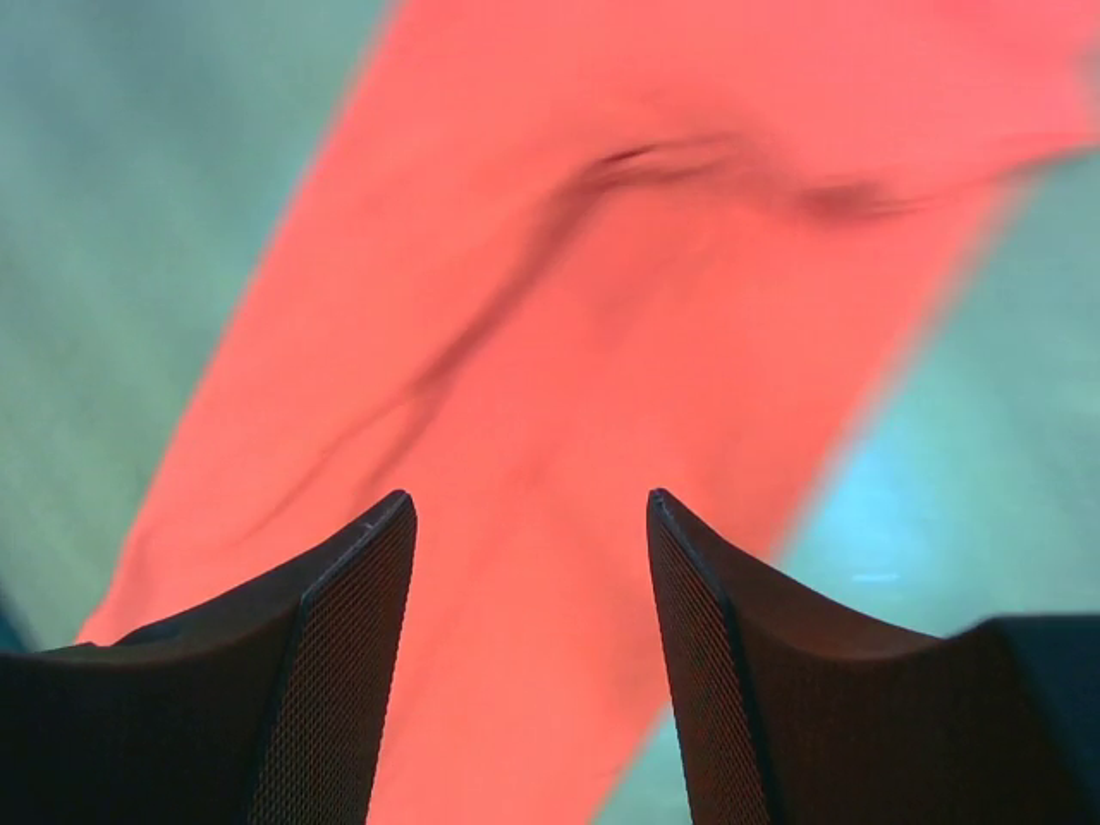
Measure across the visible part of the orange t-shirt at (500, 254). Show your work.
Actual size ≈ 23.6 cm
Edge pixels: (333, 130), (810, 483)
Apparent size = √((810 − 333)² + (483 − 130)²) = 593 px
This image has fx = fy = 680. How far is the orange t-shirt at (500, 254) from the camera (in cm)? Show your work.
Distance from the camera = focal length × actual size / apparent size = 680 × 23.6 / 593 = 27.1 cm
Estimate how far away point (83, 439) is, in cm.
32.1
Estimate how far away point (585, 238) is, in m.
0.258
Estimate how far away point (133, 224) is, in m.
0.298
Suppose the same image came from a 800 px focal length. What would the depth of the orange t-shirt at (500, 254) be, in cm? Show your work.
Distance from the camera = focal length × actual size / apparent size = 800 × 23.6 / 593 = 31.8 cm
